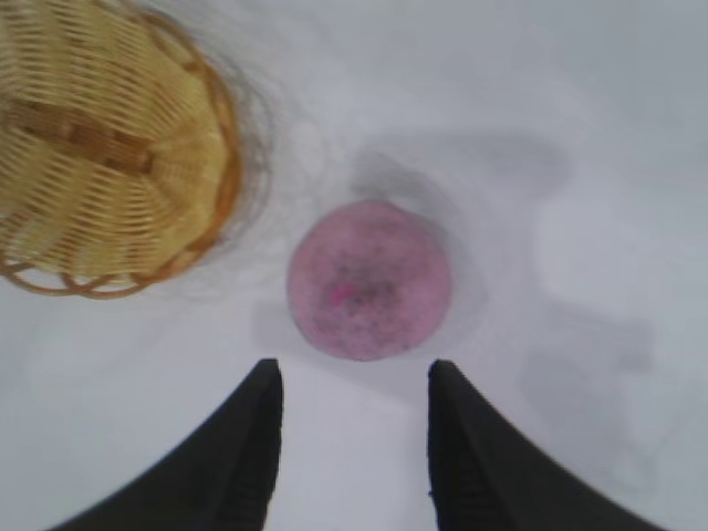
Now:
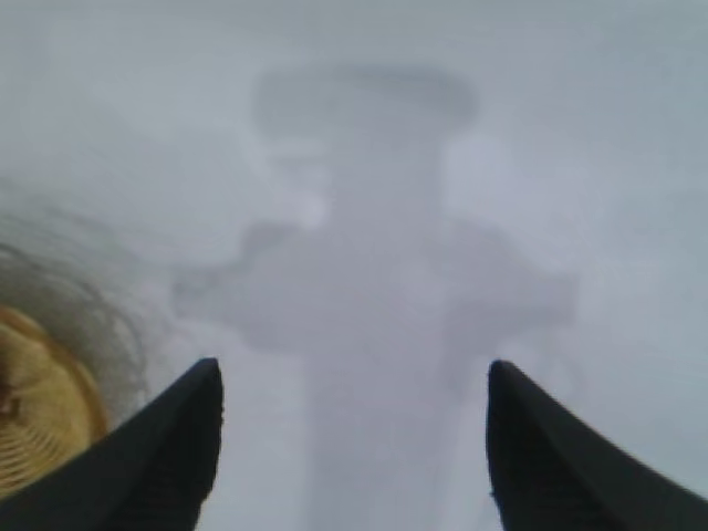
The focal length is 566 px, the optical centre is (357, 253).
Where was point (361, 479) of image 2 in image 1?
[459, 297]
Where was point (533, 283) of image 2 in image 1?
[684, 105]
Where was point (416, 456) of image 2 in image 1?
[523, 281]
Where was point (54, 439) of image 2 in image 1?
[172, 197]
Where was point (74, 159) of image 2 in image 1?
out of view
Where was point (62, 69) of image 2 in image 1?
out of view
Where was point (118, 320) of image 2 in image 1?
[249, 98]
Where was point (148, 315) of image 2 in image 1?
[278, 97]
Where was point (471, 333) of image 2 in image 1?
[605, 153]
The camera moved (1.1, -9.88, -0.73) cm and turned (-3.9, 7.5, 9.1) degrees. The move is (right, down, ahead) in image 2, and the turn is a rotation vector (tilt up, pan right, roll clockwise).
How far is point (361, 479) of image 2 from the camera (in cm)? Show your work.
Match in image 1: (459, 297)
Lens distortion: small
With the camera's turn undone = (459, 297) rotated by (3.9, -7.5, -9.1) degrees = (387, 248)
Disparity in y = 248 - 479 = -231 px
Pixels from centre = 248 - 253 = -5 px
Depth = (focal length * move down - pixels from centre * move ahead) / disparity = (566 * (-9.88) - (-5) * (-0.73)) / (-231) = (-5592.08 - 3.65) / (-231) = -5595.73 / (-231) = 24.2 cm
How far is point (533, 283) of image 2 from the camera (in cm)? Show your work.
Match in image 1: (684, 105)
Lens distortion: small
With the camera's turn undone = (684, 105) rotated by (3.9, -7.5, -9.1) degrees = (569, 31)
Disparity in y = 31 - 283 = -252 px
Pixels from centre = 31 - 253 = -222 px
Depth = (focal length * move down - pixels from centre * move ahead) / disparity = (566 * (-9.88) - (-222) * (-0.73)) / (-252) = (-5592.08 - 162.06) / (-252) = -5754.14 / (-252) = 22.8 cm
